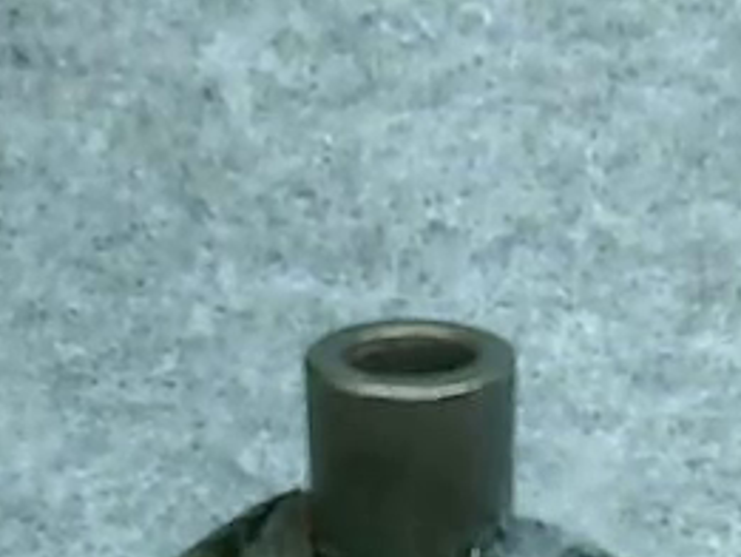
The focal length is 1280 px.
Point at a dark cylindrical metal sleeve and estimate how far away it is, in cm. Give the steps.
Position in the image: (413, 399)
Edges: (313, 534), (498, 534)
Size in pixels = 498 - 313 = 185 px
Physical size ≈ 1.6 cm
Distance from the camera = focal length · physical size / size in pixels = 1280 · 1.6 / 185 = 11.1 cm
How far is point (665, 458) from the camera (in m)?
0.158
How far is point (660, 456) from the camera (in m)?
0.158
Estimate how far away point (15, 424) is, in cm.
15.8
